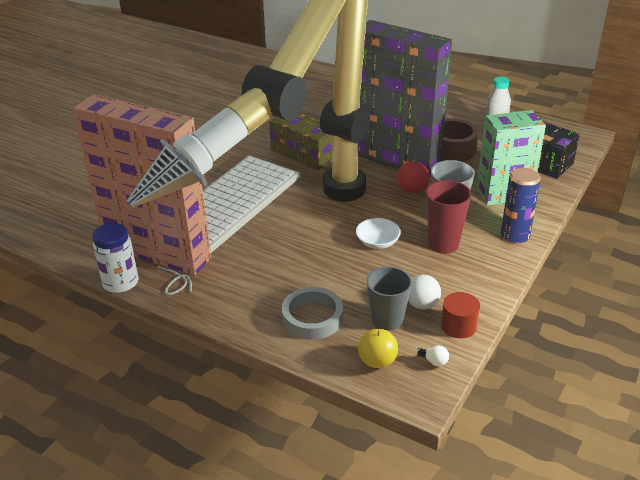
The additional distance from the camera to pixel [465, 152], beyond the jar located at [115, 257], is 0.35 m.
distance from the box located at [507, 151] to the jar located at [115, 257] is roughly 0.72 m
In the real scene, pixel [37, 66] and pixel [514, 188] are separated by 1.32 m, point to point.
